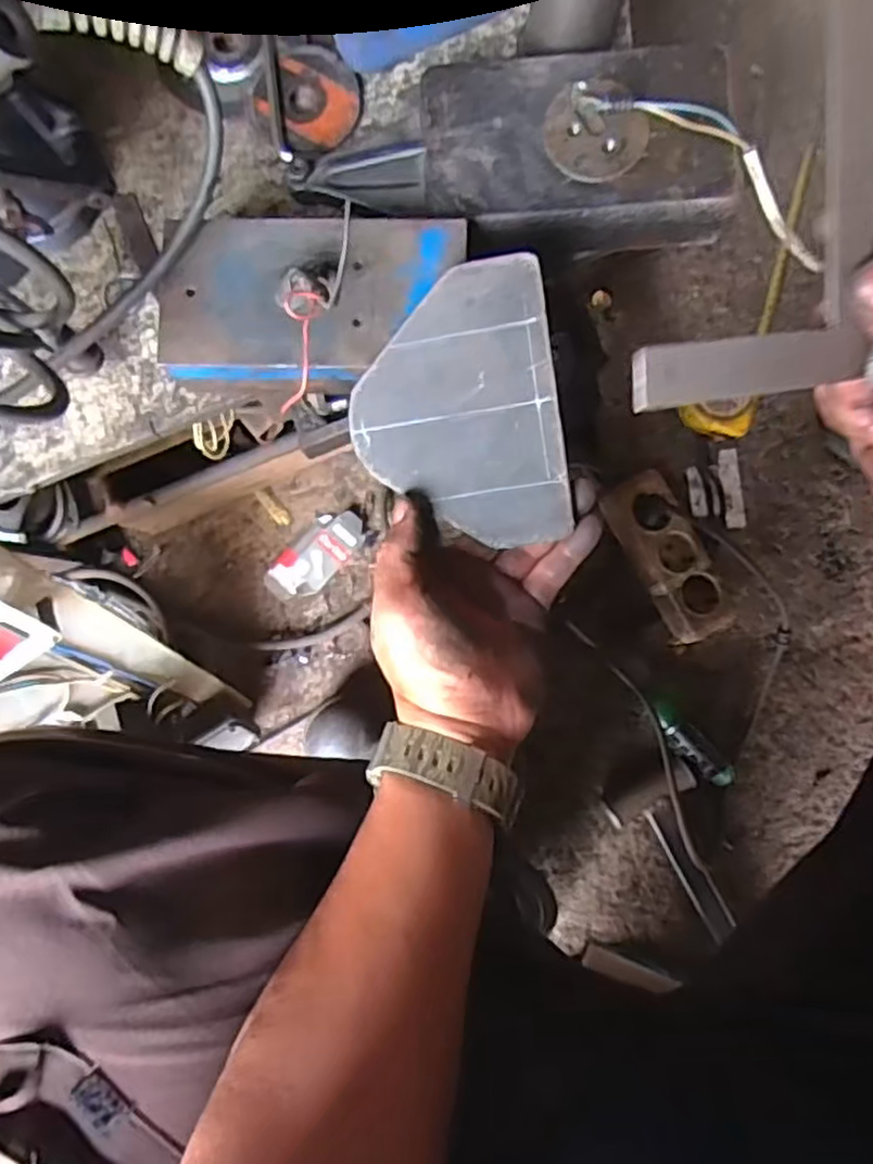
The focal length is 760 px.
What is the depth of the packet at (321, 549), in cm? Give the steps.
Edges: (277, 596), (358, 515)
True size across the line of sight: about 11.3 cm
Size in the image = sqrt((358 - 277)^2 + (596 - 515)^2) = 115 px
Depth = focal length * true size / size in the image = 760 * 11.3 / 115 = 74.7 cm
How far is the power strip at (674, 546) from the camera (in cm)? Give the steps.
Edges: (626, 482), (713, 634)
True size across the line of sight: about 16.5 cm
Size in the image = sqrt((713 - 626)^2 + (634 - 482)^2) = 175 px
Depth = focal length * true size / size in the image = 760 * 16.5 / 175 = 71.7 cm
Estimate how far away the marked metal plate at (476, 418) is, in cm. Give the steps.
Edges: (496, 256), (494, 549)
True size across the line of sight: about 15.0 cm
Size in the image = sqrt((496 - 494)^2 + (549 - 256)^2) = 293 px
Depth = focal length * true size / size in the image = 760 * 15.0 / 293 = 38.9 cm
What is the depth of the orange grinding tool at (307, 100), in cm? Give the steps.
Edges: (251, 100), (363, 100)
True size across the line of sight: about 6.8 cm
Size in the image = 363 - 251 = 112 px
Depth = focal length * true size / size in the image = 760 * 6.8 / 112 = 46.1 cm
